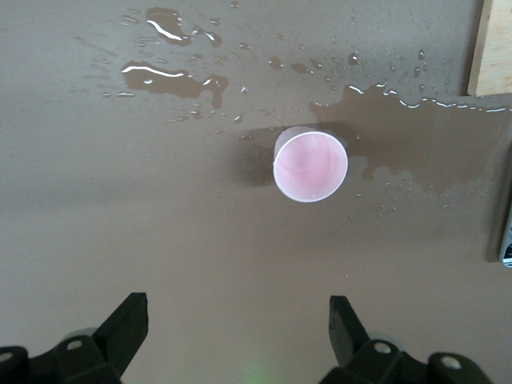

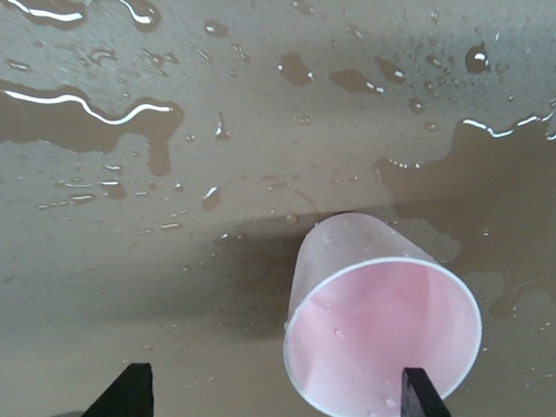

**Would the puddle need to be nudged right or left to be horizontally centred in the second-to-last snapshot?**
left

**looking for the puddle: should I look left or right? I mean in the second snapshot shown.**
left

